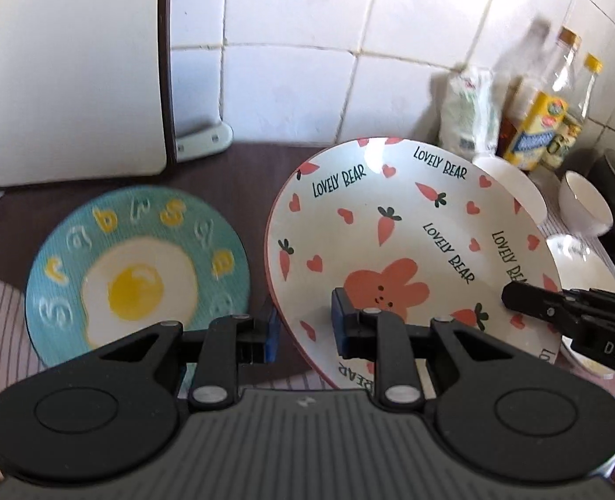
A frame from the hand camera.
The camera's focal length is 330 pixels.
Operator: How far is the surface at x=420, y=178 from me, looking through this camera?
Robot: 21.6 cm
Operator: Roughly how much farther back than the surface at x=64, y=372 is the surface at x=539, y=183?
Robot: 40.1 cm
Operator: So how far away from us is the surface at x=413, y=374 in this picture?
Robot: 7.0 cm
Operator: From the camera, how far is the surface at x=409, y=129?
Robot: 42.0 cm
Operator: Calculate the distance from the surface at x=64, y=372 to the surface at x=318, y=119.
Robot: 38.7 cm
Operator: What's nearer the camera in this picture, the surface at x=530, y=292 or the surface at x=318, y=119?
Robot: the surface at x=530, y=292
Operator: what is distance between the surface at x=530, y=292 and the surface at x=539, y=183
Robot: 41.7 cm
